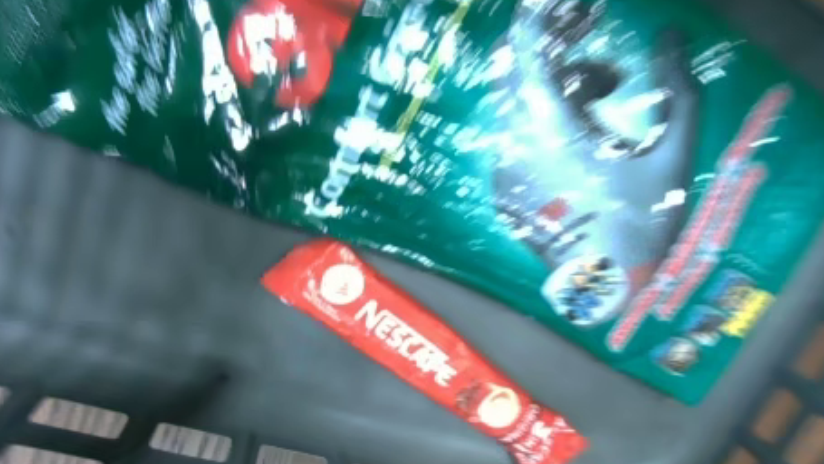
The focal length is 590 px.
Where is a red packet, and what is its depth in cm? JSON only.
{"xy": [321, 280], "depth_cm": 21.2}
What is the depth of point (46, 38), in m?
0.161
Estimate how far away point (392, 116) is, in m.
0.192
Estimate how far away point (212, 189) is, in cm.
18.7
